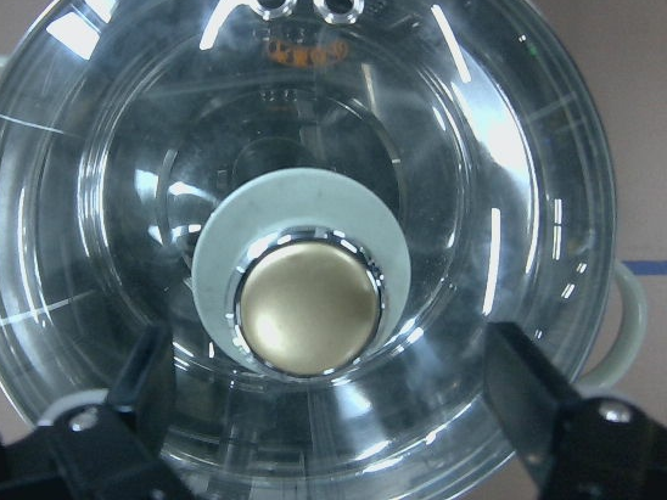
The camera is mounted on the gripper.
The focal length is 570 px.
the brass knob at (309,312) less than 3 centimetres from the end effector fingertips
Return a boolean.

True

